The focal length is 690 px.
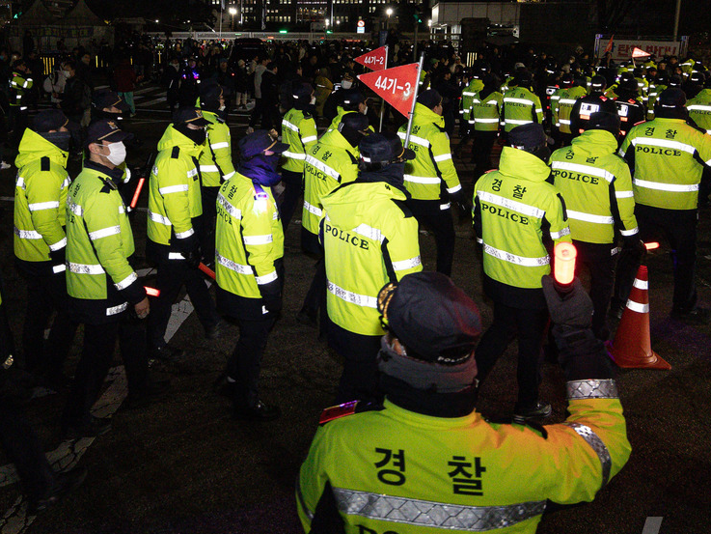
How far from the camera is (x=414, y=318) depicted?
1701 millimetres

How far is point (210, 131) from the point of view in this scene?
724 cm

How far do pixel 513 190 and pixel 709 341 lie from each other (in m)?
3.10

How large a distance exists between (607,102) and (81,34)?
113ft

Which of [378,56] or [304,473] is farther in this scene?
[378,56]

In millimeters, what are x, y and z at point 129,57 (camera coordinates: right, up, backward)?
(-8106, 7510, -23641)

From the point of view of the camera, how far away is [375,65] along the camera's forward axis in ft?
29.2

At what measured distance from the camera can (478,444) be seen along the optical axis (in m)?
1.76

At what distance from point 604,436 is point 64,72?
18271mm

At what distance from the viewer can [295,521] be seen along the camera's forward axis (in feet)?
13.0

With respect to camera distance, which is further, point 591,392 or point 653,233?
point 653,233

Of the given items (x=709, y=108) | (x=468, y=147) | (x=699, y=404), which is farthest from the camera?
(x=468, y=147)

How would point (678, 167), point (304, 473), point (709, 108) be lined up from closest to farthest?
point (304, 473)
point (678, 167)
point (709, 108)

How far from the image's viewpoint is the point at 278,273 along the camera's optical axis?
15.2 feet

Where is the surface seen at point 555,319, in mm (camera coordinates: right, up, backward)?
(540, -136, -1914)

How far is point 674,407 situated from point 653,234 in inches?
79.9

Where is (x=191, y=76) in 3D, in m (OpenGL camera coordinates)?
(-3.91, 4.53, -15.80)

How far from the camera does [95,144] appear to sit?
430 centimetres

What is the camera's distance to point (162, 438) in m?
4.66

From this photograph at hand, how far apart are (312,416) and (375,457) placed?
129 inches

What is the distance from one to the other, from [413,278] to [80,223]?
2.95m

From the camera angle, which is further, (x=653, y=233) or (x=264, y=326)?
(x=653, y=233)

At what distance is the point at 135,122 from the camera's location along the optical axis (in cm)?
1856
